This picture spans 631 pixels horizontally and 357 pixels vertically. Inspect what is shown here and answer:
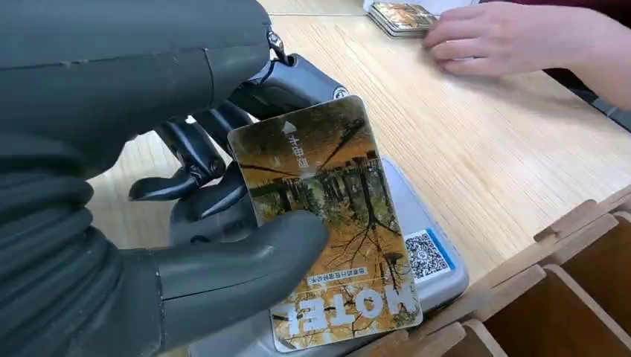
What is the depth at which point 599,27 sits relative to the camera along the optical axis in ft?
0.889

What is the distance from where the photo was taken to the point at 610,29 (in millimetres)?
271

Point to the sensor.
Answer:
(428, 256)

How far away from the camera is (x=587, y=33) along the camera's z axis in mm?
272
